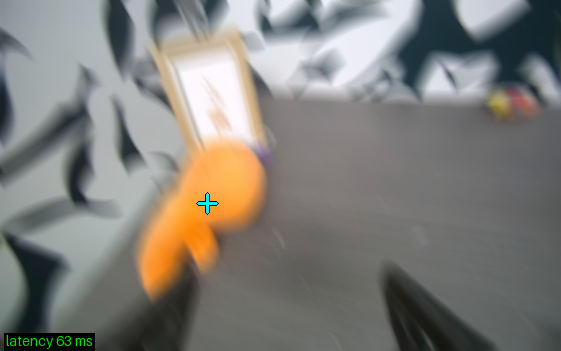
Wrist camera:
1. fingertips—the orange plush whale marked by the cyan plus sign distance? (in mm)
179
